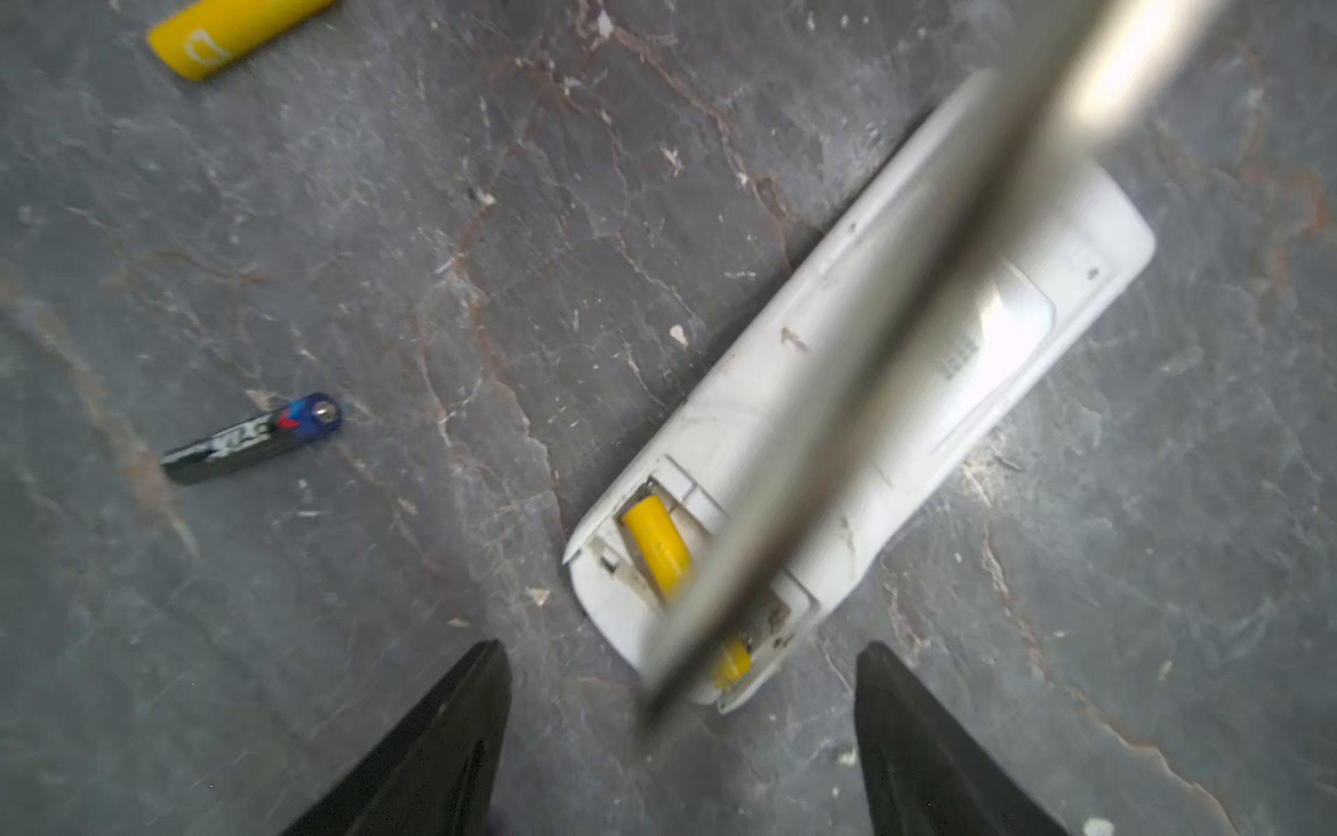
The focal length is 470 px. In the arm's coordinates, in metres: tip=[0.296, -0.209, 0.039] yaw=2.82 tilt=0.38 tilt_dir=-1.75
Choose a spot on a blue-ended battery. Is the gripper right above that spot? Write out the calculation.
Blue-ended battery: at (271, 433)
Going straight down, the gripper lands at: (677, 627)
Offset right in the image ≈ -0.101 m
Offset up in the image ≈ 0.043 m
Image right, in the arm's axes = (cos(yaw), sin(yaw)) = (cos(2.82), sin(2.82)) = (-0.949, 0.316)
Image up, in the arm's axes = (-sin(yaw), cos(yaw)) = (-0.316, -0.949)
Move = offset right · image right + offset up · image up = -0.101 · (-0.949, 0.316) + 0.043 · (-0.316, -0.949) = (0.082, -0.073) m
Target = tip + move = (0.296, -0.209) + (0.082, -0.073) = (0.378, -0.282) m
Distance to move = √(0.082² + (-0.073)²) = 0.110 m
Lined up (within 0.02 m)? 0.110 ≥ 0.02, so no
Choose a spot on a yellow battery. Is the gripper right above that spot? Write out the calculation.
Yellow battery: at (202, 39)
Going straight down, the gripper lands at: (677, 627)
Offset right in the image ≈ -0.111 m
Offset up in the image ≈ 0.130 m
Image right, in the arm's axes = (cos(yaw), sin(yaw)) = (cos(2.82), sin(2.82)) = (-0.949, 0.316)
Image up, in the arm's axes = (-sin(yaw), cos(yaw)) = (-0.316, -0.949)
Move = offset right · image right + offset up · image up = -0.111 · (-0.949, 0.316) + 0.130 · (-0.316, -0.949) = (0.064, -0.158) m
Target = tip + move = (0.296, -0.209) + (0.064, -0.158) = (0.360, -0.367) m
Distance to move = √(0.064² + (-0.158)²) = 0.170 m
Lined up (within 0.02 m)? 0.170 ≥ 0.02, so no
